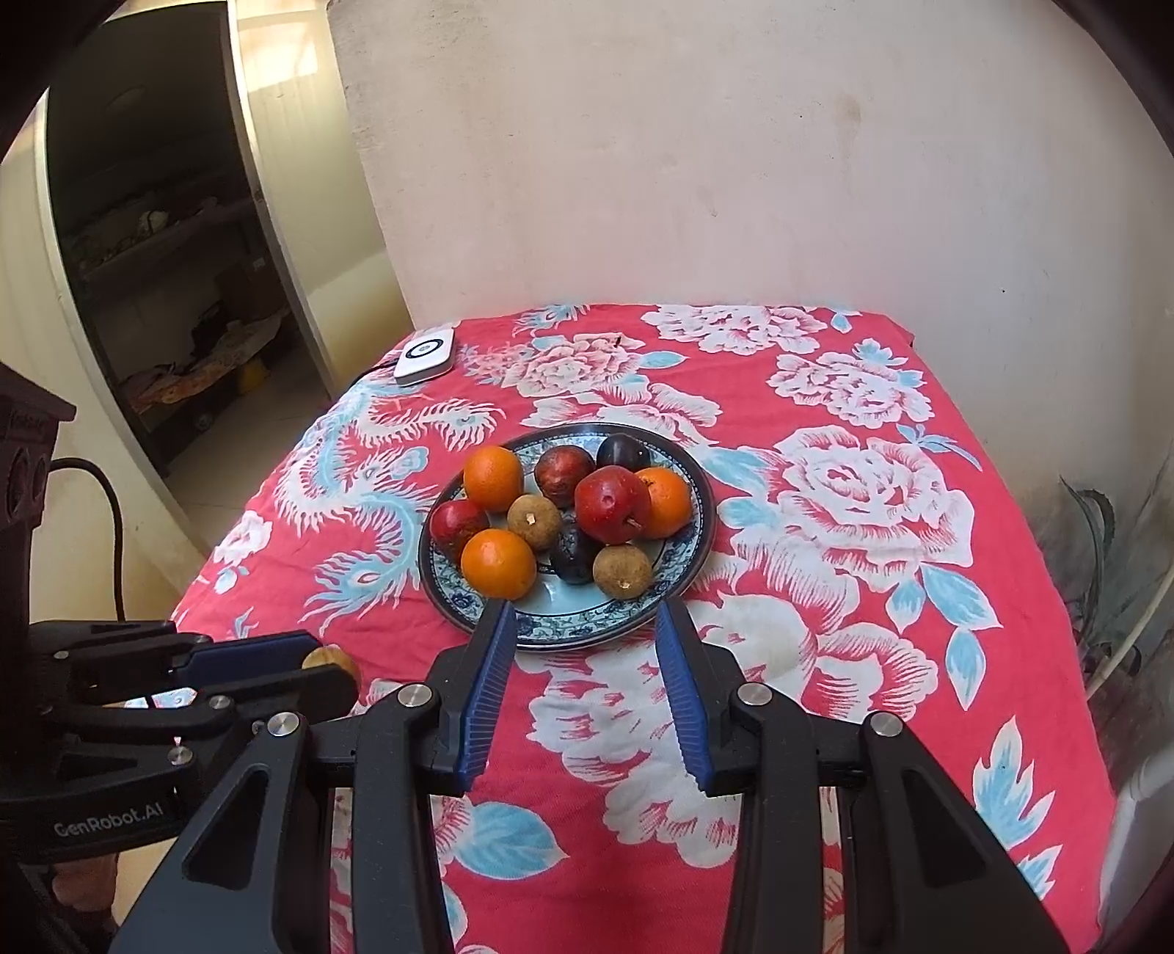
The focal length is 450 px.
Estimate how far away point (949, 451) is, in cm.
22.4
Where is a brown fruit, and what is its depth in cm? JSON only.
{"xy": [532, 518], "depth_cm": 20.5}
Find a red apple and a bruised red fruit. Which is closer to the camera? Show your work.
Red apple: at (454, 521), depth ≈ 20.7 cm
Bruised red fruit: at (613, 505), depth ≈ 17.5 cm
Depths: 17.5 < 20.7
Closer to the camera: bruised red fruit
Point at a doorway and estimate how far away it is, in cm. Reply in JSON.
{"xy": [226, 339], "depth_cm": 219.5}
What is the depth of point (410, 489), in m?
0.283
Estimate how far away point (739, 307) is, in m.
0.415
